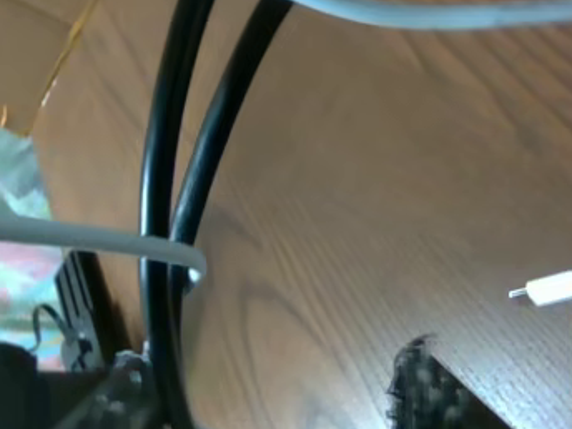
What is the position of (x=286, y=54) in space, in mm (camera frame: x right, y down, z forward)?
(0, -139, 467)

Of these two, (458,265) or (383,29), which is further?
(383,29)

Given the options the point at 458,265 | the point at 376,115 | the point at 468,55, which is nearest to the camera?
the point at 458,265

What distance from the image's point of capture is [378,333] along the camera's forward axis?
0.34 meters

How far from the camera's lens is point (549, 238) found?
28.7 centimetres

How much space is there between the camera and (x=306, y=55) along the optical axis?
0.45 meters

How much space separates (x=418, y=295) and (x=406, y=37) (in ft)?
0.59

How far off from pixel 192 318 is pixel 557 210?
315 millimetres

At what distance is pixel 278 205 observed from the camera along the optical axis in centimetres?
43.4

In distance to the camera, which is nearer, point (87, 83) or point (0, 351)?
point (0, 351)

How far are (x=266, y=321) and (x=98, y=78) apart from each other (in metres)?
0.48

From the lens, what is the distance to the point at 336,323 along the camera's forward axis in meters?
0.37

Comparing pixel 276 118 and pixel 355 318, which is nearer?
pixel 355 318

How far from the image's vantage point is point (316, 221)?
40.2cm

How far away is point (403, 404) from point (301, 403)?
302 mm

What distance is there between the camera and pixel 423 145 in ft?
1.16

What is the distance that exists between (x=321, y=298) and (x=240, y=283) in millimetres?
89

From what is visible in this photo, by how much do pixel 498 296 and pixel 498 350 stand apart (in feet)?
0.09

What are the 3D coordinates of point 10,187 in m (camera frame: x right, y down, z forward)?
(-0.503, -0.050, 0.966)

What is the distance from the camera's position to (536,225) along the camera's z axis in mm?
293

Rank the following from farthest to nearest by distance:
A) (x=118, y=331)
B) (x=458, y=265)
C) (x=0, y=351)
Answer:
(x=118, y=331)
(x=0, y=351)
(x=458, y=265)

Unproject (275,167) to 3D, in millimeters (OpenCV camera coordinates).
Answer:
(-9, -39, 447)

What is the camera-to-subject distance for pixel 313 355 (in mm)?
378
